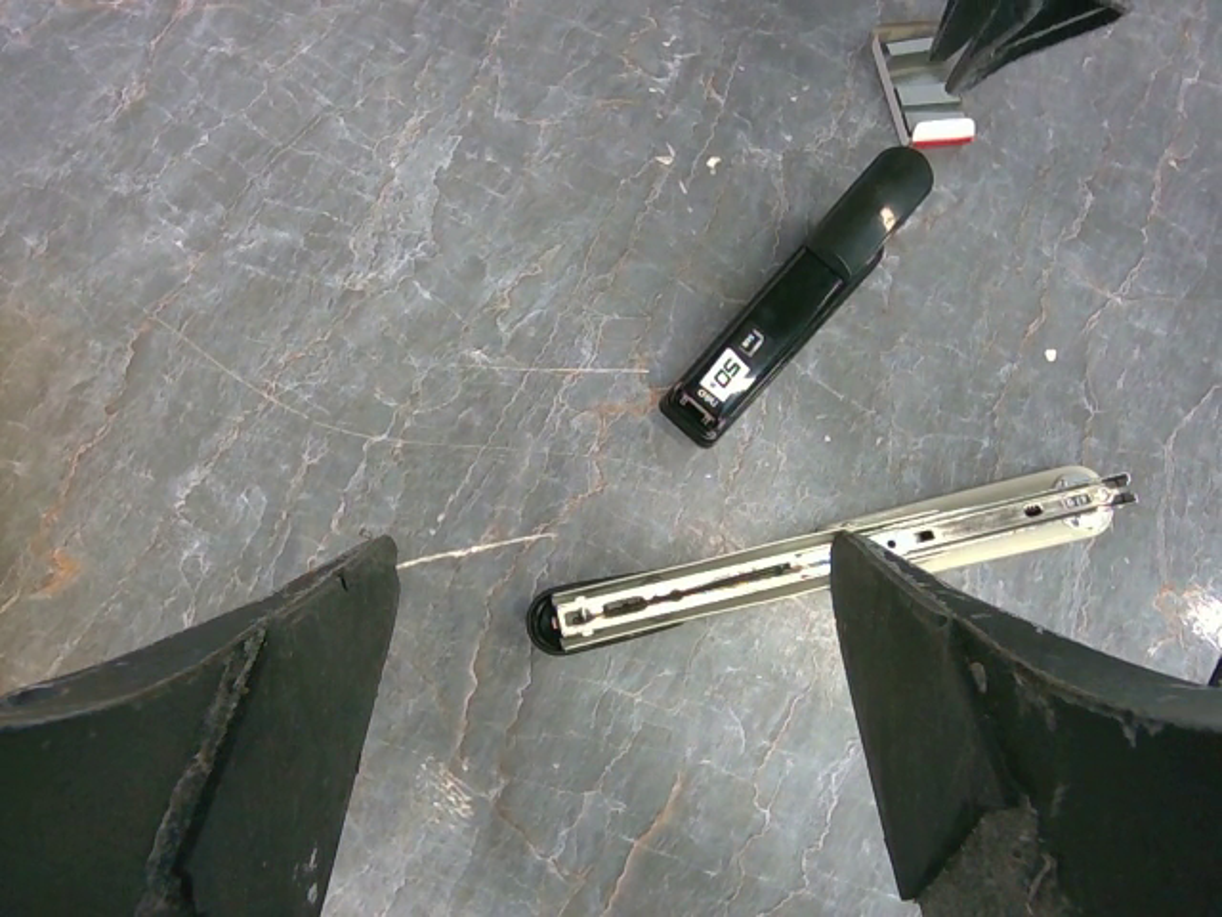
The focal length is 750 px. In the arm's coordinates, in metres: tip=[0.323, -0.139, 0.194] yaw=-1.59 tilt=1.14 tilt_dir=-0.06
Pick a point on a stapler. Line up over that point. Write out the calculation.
Stapler: at (793, 306)
Where the gripper would land: (577, 612)
Offset right in the picture ≈ 0.090 m
Offset up in the picture ≈ 0.127 m
Picture right, in the arm's axes = (cos(yaw), sin(yaw)) = (cos(-1.59), sin(-1.59)) = (-0.019, -1.000)
Picture up, in the arm's axes = (-sin(yaw), cos(yaw)) = (1.000, -0.019)
Move = offset right · picture right + offset up · picture up = 0.090 · (-0.019, -1.000) + 0.127 · (1.000, -0.019) = (0.125, -0.092) m
New position = tip + move = (0.323, -0.139) + (0.125, -0.092) = (0.448, -0.231) m
Distance to move = √(0.125² + (-0.092)²) = 0.155 m
Lined up already (within 0.02 m)? 0.155 ≥ 0.02, so no
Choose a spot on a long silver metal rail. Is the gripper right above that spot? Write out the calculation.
Long silver metal rail: at (726, 579)
Where the gripper would land: (577, 612)
Offset right in the picture ≈ 0.061 m
Offset up in the picture ≈ 0.013 m
Picture right, in the arm's axes = (cos(yaw), sin(yaw)) = (cos(-1.59), sin(-1.59)) = (-0.019, -1.000)
Picture up, in the arm's axes = (-sin(yaw), cos(yaw)) = (1.000, -0.019)
Move = offset right · picture right + offset up · picture up = 0.061 · (-0.019, -1.000) + 0.013 · (1.000, -0.019) = (0.012, -0.061) m
New position = tip + move = (0.323, -0.139) + (0.012, -0.061) = (0.335, -0.200) m
Distance to move = √(0.012² + (-0.061)²) = 0.062 m
Lined up (within 0.02 m)? 0.062 ≥ 0.02, so no
